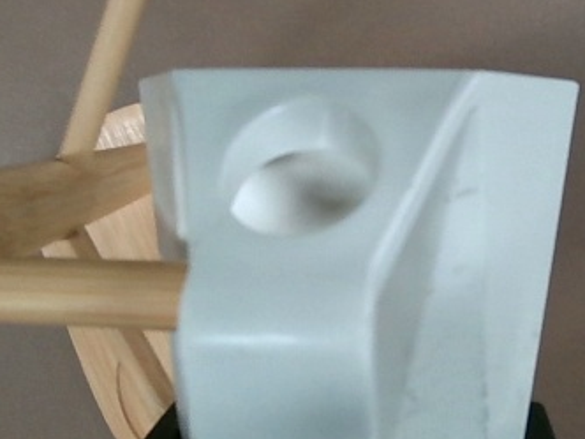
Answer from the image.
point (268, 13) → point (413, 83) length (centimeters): 26.5
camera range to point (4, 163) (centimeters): 37.1
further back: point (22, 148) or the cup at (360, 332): point (22, 148)
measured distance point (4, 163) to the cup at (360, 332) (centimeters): 32.2
